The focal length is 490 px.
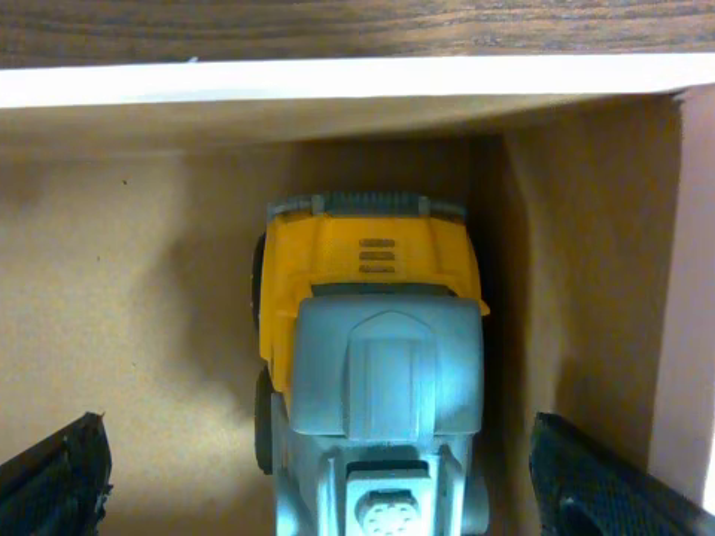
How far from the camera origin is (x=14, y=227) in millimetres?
147

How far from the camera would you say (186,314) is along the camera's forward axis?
0.523 feet

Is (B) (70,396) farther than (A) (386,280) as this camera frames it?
Yes

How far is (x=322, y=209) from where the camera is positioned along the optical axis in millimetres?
121

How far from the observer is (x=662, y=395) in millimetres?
73

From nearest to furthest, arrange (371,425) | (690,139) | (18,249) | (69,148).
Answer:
1. (690,139)
2. (371,425)
3. (69,148)
4. (18,249)

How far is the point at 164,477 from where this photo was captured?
0.17 metres

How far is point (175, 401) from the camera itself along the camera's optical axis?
164mm

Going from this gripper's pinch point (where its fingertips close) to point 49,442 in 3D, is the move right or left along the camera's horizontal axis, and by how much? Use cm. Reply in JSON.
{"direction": "left", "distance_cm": 4.2}

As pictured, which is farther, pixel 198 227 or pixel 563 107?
pixel 198 227

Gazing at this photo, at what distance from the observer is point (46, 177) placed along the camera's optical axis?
0.15 meters

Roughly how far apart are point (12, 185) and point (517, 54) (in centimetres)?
16.9

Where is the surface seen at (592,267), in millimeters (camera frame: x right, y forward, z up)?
(41, 90, 0)

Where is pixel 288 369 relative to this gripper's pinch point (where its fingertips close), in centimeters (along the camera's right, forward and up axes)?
(-0.6, 1.4, 1.2)

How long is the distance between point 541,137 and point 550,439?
0.06m

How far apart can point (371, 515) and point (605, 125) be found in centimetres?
8.4

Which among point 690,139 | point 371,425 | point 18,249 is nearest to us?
point 690,139

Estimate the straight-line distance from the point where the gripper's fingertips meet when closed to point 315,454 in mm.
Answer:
6

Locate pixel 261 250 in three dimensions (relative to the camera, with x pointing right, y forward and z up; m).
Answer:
(-0.028, 0.138, 0.005)

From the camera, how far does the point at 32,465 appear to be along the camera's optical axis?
2.74 inches

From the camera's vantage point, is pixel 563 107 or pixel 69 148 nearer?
pixel 563 107

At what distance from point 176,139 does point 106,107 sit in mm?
58

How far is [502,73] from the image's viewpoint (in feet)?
0.20

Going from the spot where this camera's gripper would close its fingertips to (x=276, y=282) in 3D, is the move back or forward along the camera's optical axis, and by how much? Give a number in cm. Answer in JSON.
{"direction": "forward", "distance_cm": 2.3}

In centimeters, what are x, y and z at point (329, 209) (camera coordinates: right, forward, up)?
(-0.7, 12.1, 1.5)

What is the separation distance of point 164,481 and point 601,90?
0.580ft

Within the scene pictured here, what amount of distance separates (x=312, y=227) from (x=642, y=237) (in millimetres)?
68
